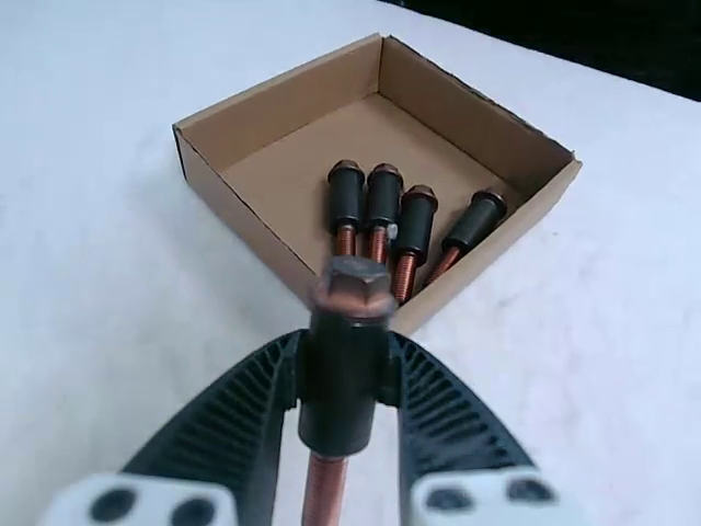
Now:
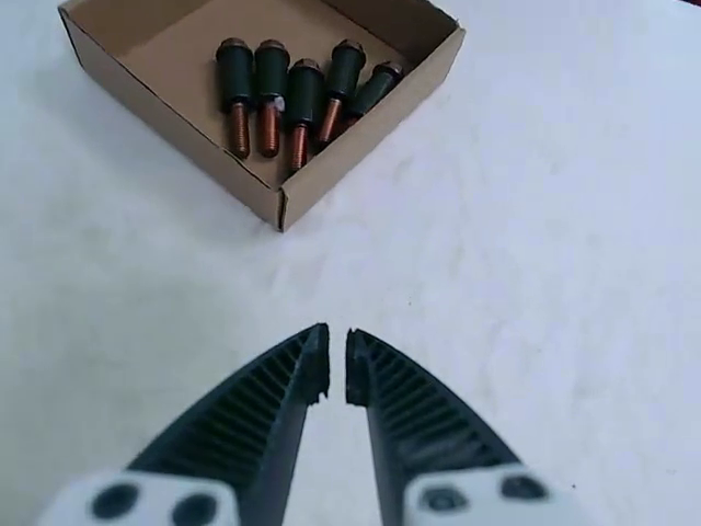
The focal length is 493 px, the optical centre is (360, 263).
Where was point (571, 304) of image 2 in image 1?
out of view
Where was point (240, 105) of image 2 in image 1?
[348, 228]
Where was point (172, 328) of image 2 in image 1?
hidden
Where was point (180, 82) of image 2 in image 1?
[282, 201]
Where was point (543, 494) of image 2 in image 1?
on the gripper
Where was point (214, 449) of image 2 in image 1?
on the gripper
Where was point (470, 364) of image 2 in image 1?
out of view
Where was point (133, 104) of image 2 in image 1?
[232, 222]
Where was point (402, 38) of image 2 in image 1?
[519, 167]
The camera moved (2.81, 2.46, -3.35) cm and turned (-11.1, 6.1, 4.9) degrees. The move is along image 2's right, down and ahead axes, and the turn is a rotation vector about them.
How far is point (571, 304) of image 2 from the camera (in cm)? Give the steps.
Match in image 1: out of view, so can't triangulate
Estimated depth ≈ 26.6 cm
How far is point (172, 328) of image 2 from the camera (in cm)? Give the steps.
Match in image 1: hidden, so can't triangulate
Estimated depth ≈ 22.9 cm
